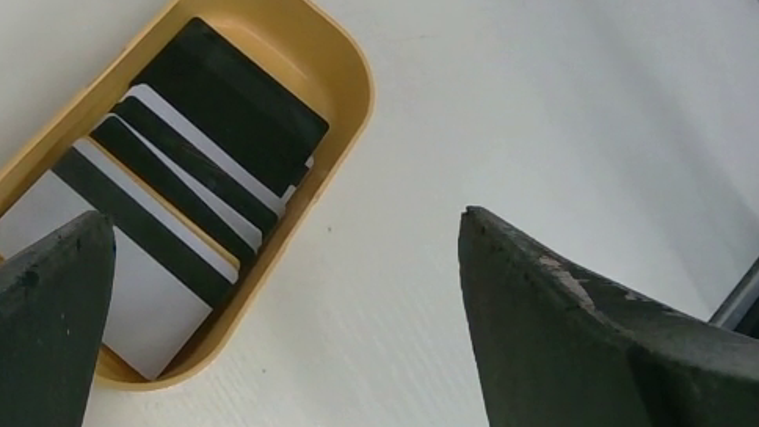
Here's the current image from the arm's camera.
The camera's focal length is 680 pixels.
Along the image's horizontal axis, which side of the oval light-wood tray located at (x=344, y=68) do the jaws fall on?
left
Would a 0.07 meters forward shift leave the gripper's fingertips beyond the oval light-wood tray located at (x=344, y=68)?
no
